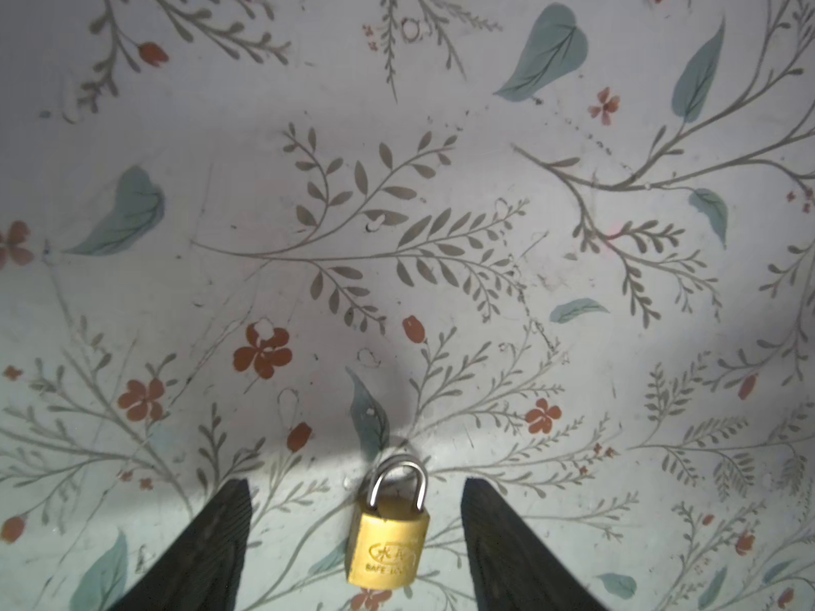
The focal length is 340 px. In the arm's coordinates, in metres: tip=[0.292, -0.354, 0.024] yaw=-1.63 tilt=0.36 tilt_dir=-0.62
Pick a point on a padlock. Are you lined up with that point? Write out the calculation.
Padlock: at (390, 533)
Where the gripper would land: (341, 454)
Offset right in the picture ≈ 0.014 m
Offset up in the picture ≈ -0.021 m
Picture right, in the arm's axes = (cos(yaw), sin(yaw)) = (cos(-1.63), sin(-1.63)) = (-0.059, -0.998)
Picture up, in the arm's axes = (-sin(yaw), cos(yaw)) = (0.998, -0.059)
Move = offset right × picture right + offset up × picture up = 0.014 × (-0.059, -0.998) + (-0.021) × (0.998, -0.059) = (-0.022, -0.013) m
Target = tip + move = (0.292, -0.354) + (-0.022, -0.013) = (0.270, -0.367) m
Distance to move = √((-0.022)² + (-0.013)²) = 0.026 m
Lined up (within 0.02 m)? 0.026 ≥ 0.02, so no
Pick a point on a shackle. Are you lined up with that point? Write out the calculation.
Shackle: at (399, 462)
Where the gripper would land: (341, 454)
Offset right in the picture ≈ 0.019 m
Offset up in the picture ≈ -0.004 m
Picture right, in the arm's axes = (cos(yaw), sin(yaw)) = (cos(-1.63), sin(-1.63)) = (-0.059, -0.998)
Picture up, in the arm's axes = (-sin(yaw), cos(yaw)) = (0.998, -0.059)
Move = offset right × picture right + offset up × picture up = 0.019 × (-0.059, -0.998) + (-0.004) × (0.998, -0.059) = (-0.005, -0.019) m
Target = tip + move = (0.292, -0.354) + (-0.005, -0.019) = (0.287, -0.373) m
Distance to move = √((-0.005)² + (-0.019)²) = 0.01965 m
Lined up (within 0.02 m)? 0.01965 < 0.02, so yes
